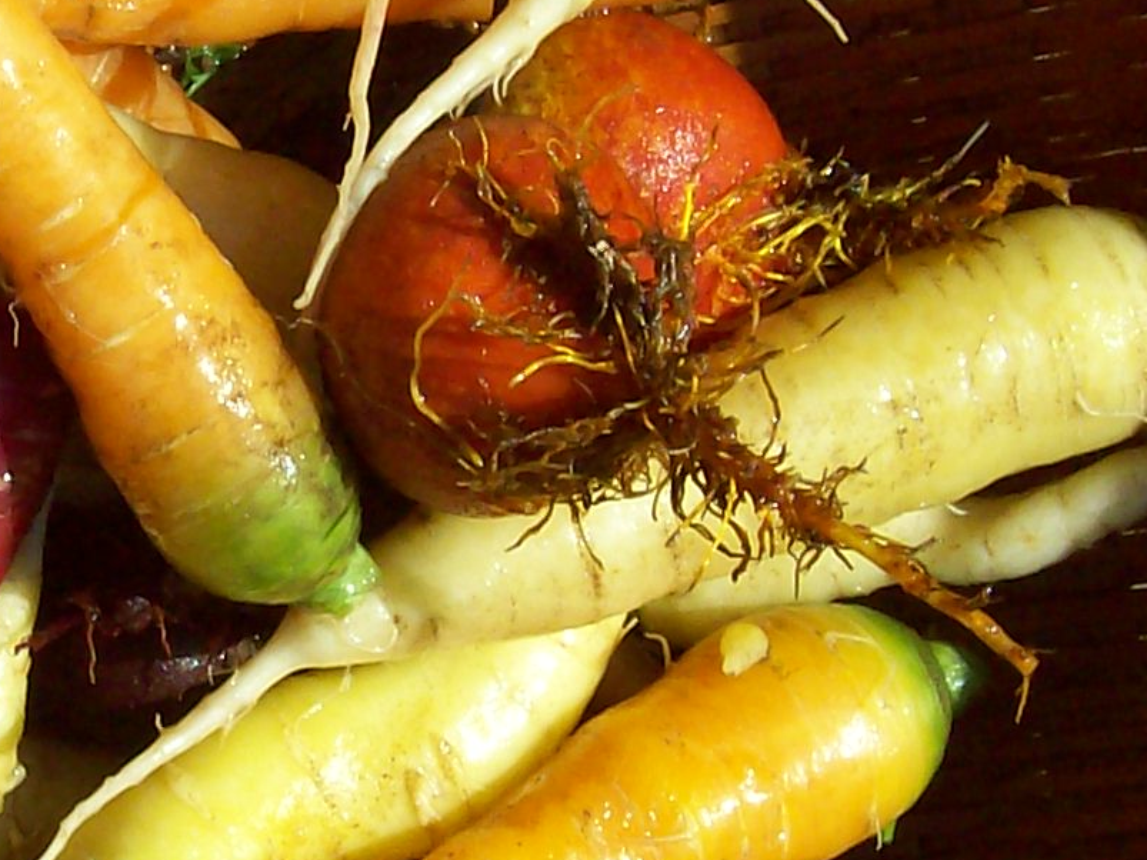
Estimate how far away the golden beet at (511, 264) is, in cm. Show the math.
Edge pixels: (354, 440), (747, 82)
Real size ≈ 7.0 cm
Apparent size = √((747 - 354)² + (440 - 82)²) = 532 px
Focal length ≈ 4220 px
Depth = focal length · real size / apparent size = 4220 · 7.0 / 532 = 55.5 cm
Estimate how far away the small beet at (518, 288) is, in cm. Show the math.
Edge pixels: (353, 437), (744, 78)
Real size ≈ 7.0 cm
Apparent size = √((744 - 353)² + (437 - 78)²) = 531 px
Depth = focal length · real size / apparent size = 4220 · 7.0 / 531 = 55.6 cm
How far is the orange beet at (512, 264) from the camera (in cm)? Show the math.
Edge pixels: (353, 439), (743, 77)
Real size ≈ 7.1 cm
Apparent size = √((743 - 353)² + (439 - 77)²) = 532 px
Depth = focal length · real size / apparent size = 4220 · 7.1 / 532 = 56.3 cm
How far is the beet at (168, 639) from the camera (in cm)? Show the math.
Edge pixels: (113, 495), (113, 748)
Real size ≈ 3.5 cm
Apparent size = 748 - 495 = 253 px
Depth = focal length · real size / apparent size = 4220 · 3.5 / 253 = 58.4 cm
